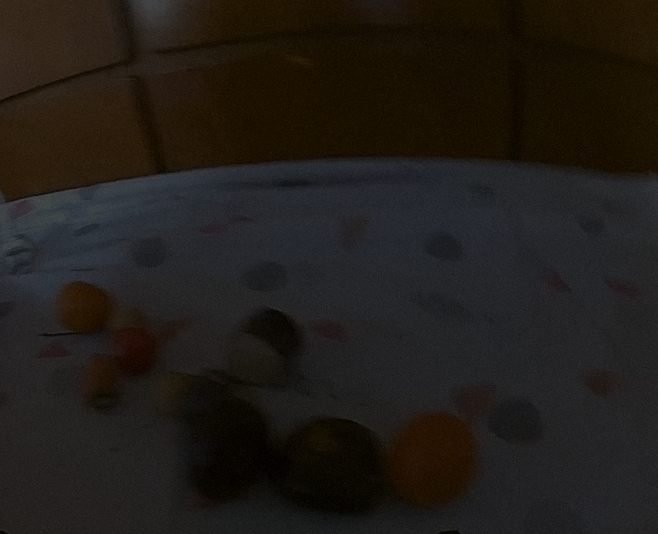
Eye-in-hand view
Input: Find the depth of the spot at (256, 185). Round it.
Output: The estimated depth of the spot at (256, 185) from the camera is 50 cm.
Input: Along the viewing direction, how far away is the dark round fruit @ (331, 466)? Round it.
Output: The camera is separated from the dark round fruit @ (331, 466) by 18 cm.
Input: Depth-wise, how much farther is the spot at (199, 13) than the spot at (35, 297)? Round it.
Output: From the camera, the spot at (199, 13) is more distant than the spot at (35, 297) by 10 cm.
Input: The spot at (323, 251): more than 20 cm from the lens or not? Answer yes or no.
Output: yes
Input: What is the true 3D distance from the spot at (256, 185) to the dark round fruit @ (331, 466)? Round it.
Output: From the spot at (256, 185) to the dark round fruit @ (331, 466) it is 37 cm.
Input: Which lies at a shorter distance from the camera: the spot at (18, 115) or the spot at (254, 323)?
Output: Out of the spot at (18, 115) and the spot at (254, 323), closest to the camera is the spot at (254, 323).
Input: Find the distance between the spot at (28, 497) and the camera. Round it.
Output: Measured from the camera, the spot at (28, 497) is 18 cm away.
